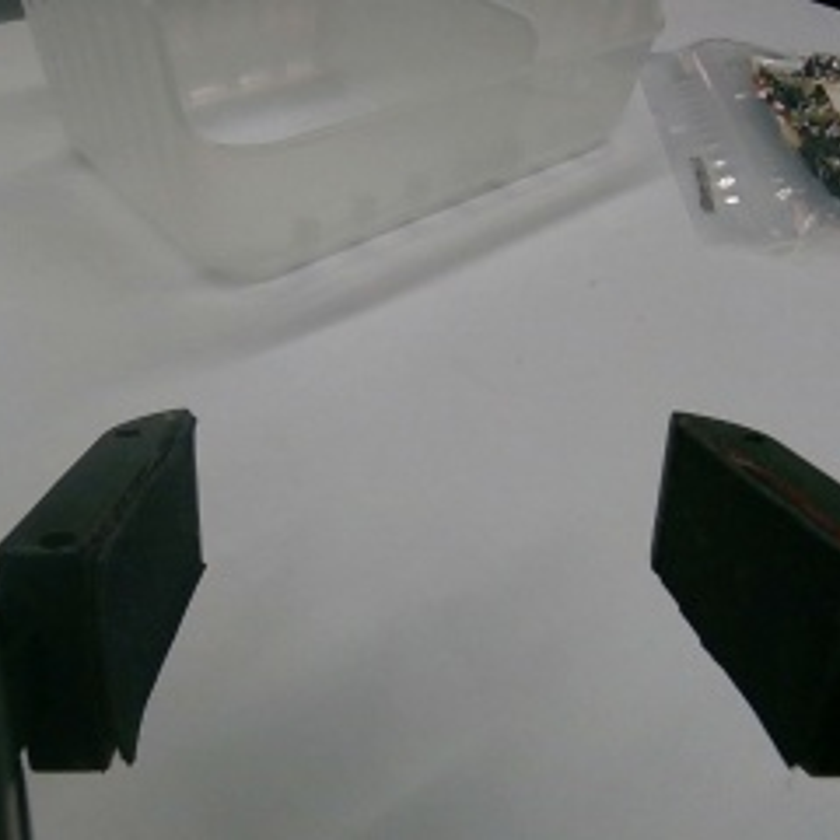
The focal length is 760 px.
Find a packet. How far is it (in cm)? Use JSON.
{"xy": [817, 141], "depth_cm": 33.7}
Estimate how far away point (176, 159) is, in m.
0.22
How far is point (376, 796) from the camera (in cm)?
15.0
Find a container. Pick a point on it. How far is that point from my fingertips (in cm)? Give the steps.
Where the fingertips would meet: at (422, 471), depth ~ 11.4 cm
Container: at (474, 106), depth ~ 26.2 cm
Ahead = object depth - fingertip depth = 26.2 - 11.4 = 14.8 cm
Right of the fingertips ~ 3.1 cm
Down from the fingertips ~ -11.6 cm
Distance = sqrt(ahead**2 + right**2 + down**2) = sqrt(14.8**2 + 3.1**2 + (-11.6)**2) = 19.1 cm
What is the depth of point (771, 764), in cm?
15.9
